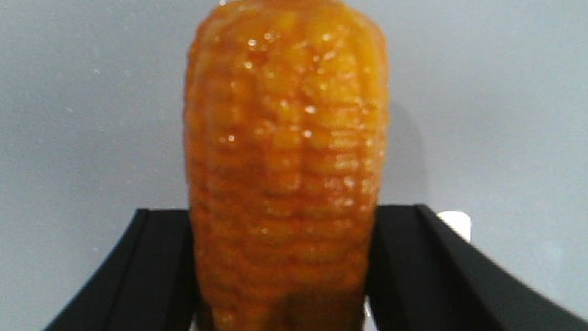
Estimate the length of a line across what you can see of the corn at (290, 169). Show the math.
Actual size ≈ 3.7 cm
Opposite edges: (186, 169), (381, 169)
Size in pixels = 381 − 186 = 195 px
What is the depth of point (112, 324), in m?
0.08
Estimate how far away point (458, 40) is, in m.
0.15
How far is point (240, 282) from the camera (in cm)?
9.3
